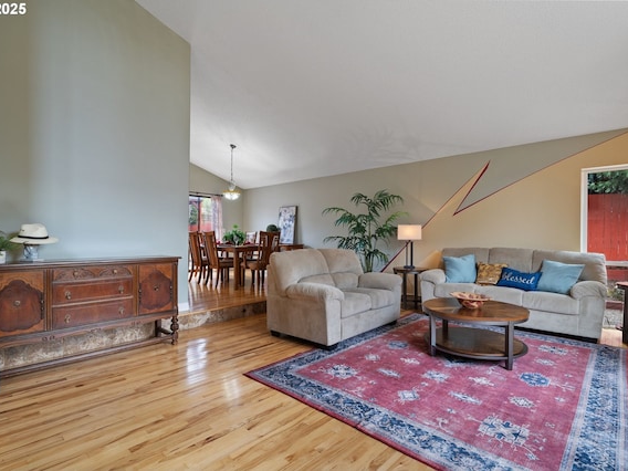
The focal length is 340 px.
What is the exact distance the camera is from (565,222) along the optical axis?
13.9 ft

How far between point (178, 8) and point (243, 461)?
4.20 meters

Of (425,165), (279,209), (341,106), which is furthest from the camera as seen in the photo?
(279,209)

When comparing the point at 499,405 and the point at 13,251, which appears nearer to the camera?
the point at 499,405

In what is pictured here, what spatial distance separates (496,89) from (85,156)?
4.32 meters

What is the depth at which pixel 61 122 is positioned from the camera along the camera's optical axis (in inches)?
128

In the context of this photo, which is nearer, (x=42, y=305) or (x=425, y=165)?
(x=42, y=305)

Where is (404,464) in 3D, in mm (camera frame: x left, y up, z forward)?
(-436, -1105, 1599)

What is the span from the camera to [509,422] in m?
1.93

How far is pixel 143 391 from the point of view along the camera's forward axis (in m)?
2.42

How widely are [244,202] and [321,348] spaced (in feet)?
21.5

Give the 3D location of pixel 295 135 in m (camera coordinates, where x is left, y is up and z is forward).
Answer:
(0.30, 1.69, 5.69)

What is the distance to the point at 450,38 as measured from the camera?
3.09m

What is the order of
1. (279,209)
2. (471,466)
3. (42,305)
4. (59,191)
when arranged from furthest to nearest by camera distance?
(279,209) → (59,191) → (42,305) → (471,466)

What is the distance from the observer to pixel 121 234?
363cm

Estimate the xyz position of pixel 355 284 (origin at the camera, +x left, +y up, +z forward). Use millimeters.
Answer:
(-528, -618, 4198)

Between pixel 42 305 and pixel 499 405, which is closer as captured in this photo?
pixel 499 405

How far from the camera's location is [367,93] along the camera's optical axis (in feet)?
13.8

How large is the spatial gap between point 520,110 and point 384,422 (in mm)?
3822

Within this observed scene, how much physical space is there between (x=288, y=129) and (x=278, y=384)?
420 centimetres

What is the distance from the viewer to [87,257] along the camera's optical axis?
134 inches

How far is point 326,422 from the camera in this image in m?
1.98

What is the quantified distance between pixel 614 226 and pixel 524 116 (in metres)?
1.84
